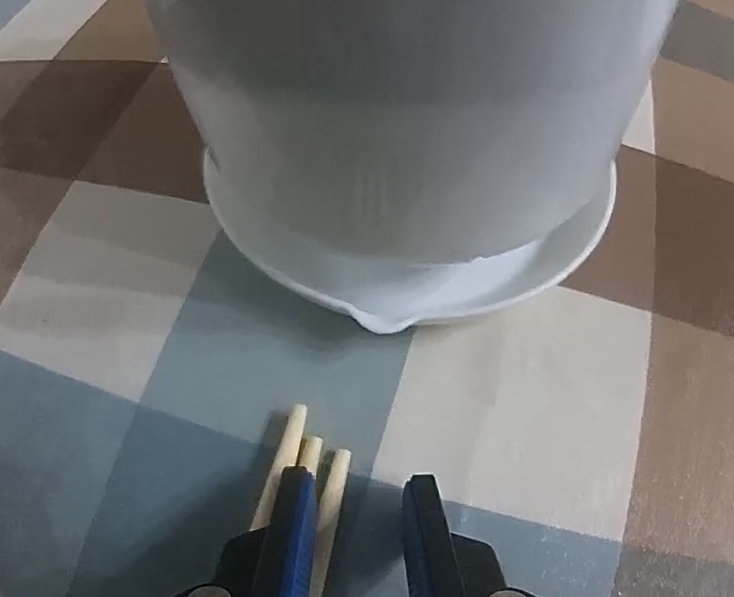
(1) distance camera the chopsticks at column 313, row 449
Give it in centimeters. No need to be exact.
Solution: In this image, the depth of the chopsticks at column 313, row 449 is roughly 13 cm.
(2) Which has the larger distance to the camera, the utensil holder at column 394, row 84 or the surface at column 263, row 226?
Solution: For the utensil holder at column 394, row 84 versus the surface at column 263, row 226, the deeper object is the surface at column 263, row 226.
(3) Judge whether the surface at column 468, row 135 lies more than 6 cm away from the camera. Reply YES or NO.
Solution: YES
